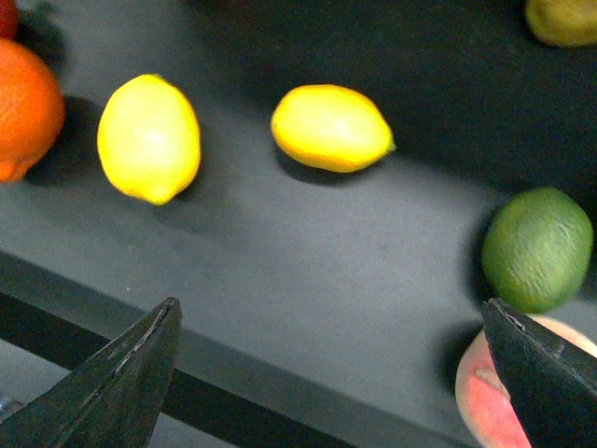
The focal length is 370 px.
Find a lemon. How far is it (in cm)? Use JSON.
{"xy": [147, 131], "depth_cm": 24.0}
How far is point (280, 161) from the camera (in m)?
0.290
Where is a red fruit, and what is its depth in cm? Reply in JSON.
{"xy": [483, 424], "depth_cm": 20.1}
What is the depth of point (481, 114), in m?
0.292
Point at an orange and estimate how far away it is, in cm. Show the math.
Pixel: (32, 102)
Edges: (32, 52), (32, 165)
Span in pixels = 165 - 52 = 113 px
Real span ≈ 8.1 cm
Depth = focal length · real span / span in pixels = 370 · 8.1 / 113 = 26.5 cm
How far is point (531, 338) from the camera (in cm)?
8.1
